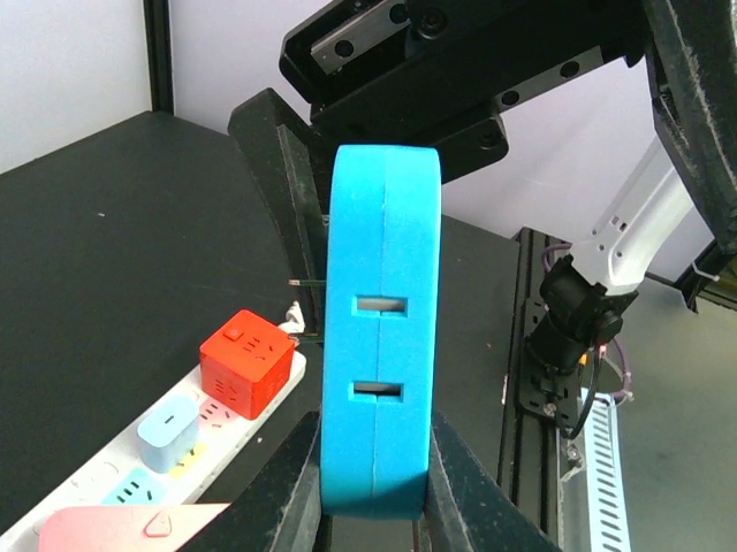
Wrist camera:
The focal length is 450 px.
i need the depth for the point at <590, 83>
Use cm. 65.7 cm
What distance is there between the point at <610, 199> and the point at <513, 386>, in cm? 41.1 cm
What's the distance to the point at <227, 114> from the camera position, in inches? 33.5 in
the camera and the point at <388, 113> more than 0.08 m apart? yes
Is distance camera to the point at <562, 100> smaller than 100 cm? yes
